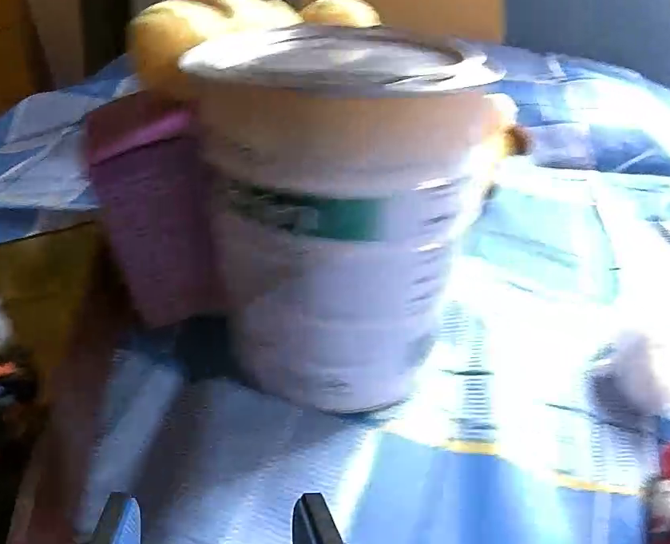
How much extra distance from the camera does the spot at (568, 385) have compared with the spot at (7, 494), in inches?
Answer: 3.7 inches
Estimate how far from the lens the spot at (275, 484) is. I need it in inches.
Answer: 8.1 inches
Give the 3D distance separating the spot at (568, 385) and the spot at (66, 45). I need it in inches.
Answer: 59.2 inches
Depth reading at the spot at (61, 144), in inches?
Answer: 22.1 inches
